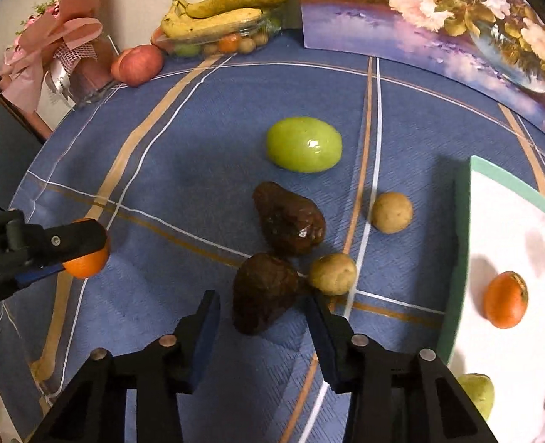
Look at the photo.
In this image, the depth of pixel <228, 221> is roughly 6.1 inches.
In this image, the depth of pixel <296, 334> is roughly 4.7 inches.
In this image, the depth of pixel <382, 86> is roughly 7.7 inches.
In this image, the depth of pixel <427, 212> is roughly 5.3 inches.
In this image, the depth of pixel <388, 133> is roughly 6.6 inches.
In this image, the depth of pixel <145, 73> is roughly 11.1 inches.
